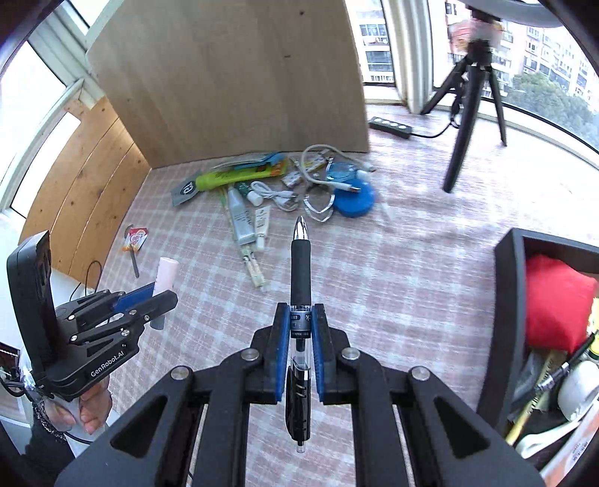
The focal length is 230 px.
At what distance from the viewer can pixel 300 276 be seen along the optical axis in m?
0.125

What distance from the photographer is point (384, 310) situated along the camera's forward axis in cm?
21.0

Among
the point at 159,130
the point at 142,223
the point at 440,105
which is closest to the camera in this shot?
the point at 440,105

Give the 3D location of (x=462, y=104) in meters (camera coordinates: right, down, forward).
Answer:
(0.194, -0.174, 0.183)

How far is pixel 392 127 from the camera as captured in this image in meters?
0.285

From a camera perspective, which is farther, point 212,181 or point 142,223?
point 142,223

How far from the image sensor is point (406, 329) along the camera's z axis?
19.5cm

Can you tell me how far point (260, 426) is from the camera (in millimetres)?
195

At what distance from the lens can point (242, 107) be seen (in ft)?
0.945

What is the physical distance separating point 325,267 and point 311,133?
189 mm

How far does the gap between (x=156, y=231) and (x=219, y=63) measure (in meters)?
0.318

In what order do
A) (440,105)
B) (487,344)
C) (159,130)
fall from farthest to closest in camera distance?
(159,130), (440,105), (487,344)

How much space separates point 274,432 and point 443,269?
24.8 centimetres

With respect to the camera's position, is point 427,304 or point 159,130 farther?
point 159,130

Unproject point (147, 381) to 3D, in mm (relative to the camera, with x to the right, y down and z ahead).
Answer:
(-240, 207, 260)

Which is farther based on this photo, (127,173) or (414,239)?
(127,173)

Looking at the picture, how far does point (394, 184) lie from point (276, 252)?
6.62 inches

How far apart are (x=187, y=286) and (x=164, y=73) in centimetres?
36.1

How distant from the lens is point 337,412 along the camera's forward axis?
0.182 metres

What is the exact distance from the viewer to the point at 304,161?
306 millimetres

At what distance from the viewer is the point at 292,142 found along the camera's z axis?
32.1cm

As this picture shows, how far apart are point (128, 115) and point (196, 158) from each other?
0.228 metres

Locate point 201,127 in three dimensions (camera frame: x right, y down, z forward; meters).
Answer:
(-0.175, -0.218, 0.343)
